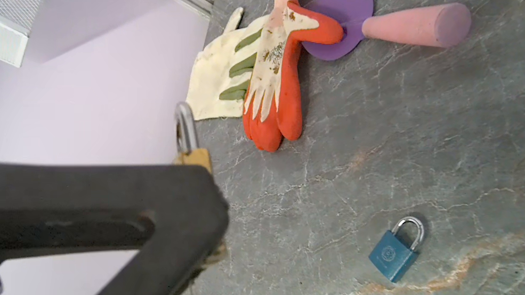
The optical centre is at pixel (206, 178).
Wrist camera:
<question>Relative to the camera, where is the padlock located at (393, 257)? Axes are x right, y down, z forward; units are centimeters.</question>
<answer>(12.2, 5.4, 24.7)</answer>
